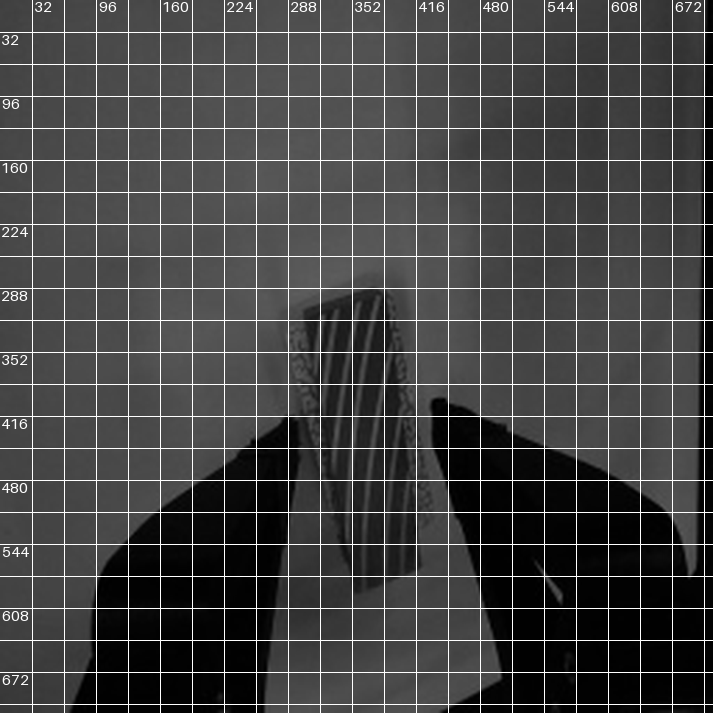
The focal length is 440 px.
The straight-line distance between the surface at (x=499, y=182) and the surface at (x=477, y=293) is 2.9 cm.
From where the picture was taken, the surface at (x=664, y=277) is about 16.6 cm away.
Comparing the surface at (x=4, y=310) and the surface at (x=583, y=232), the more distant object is the surface at (x=583, y=232).
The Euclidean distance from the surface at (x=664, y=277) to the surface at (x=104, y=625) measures 19.4 cm.
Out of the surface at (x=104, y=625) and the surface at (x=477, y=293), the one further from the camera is the surface at (x=477, y=293).
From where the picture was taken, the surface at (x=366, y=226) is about 14.5 cm away.
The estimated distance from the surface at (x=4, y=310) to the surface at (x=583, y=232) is 19.3 cm.
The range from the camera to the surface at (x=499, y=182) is 14.9 cm.
